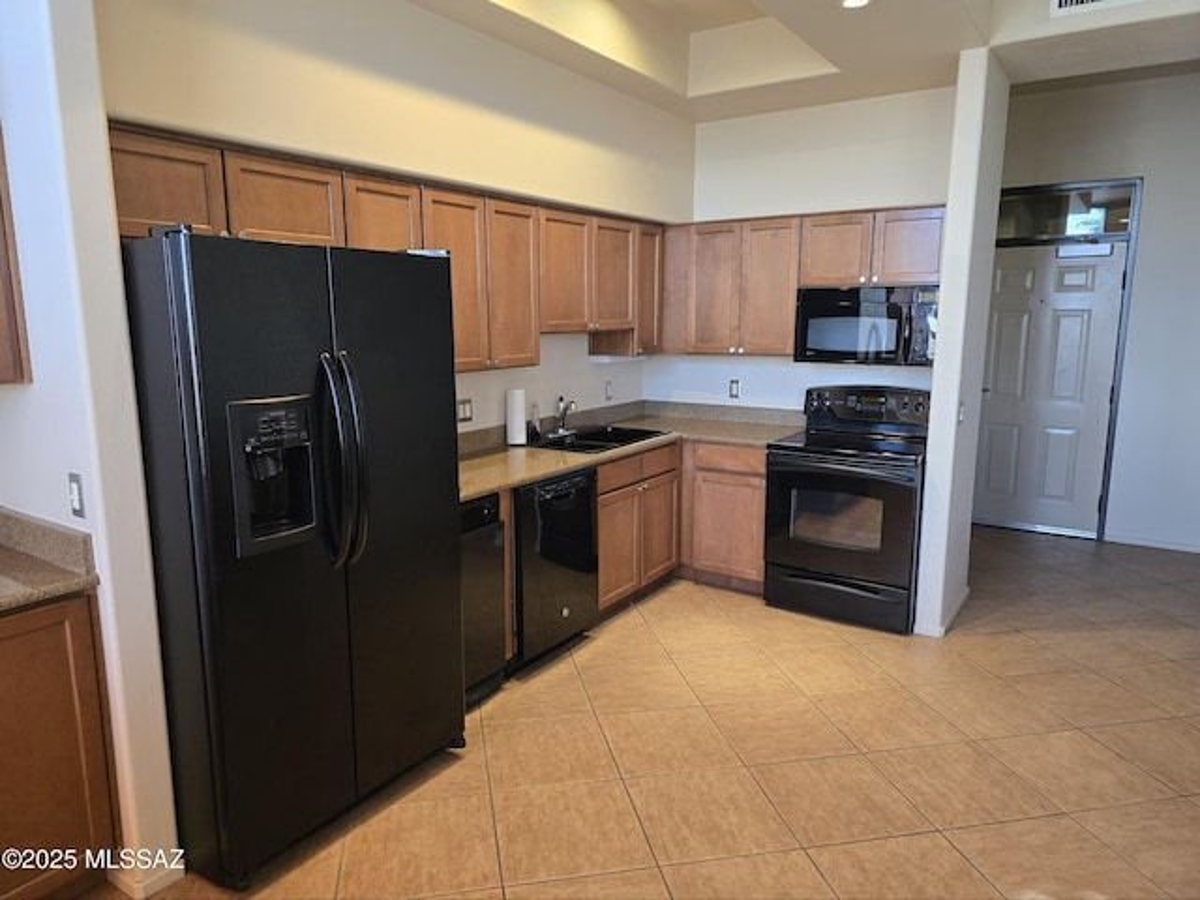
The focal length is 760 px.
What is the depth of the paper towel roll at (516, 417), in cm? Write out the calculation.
Edges: (516, 388), (516, 446)
Actual size ≈ 29.7 cm
Apparent size = 446 - 388 = 58 px
Distance from the camera = focal length * actual size / apparent size = 760 * 29.7 / 58 = 389.2 cm
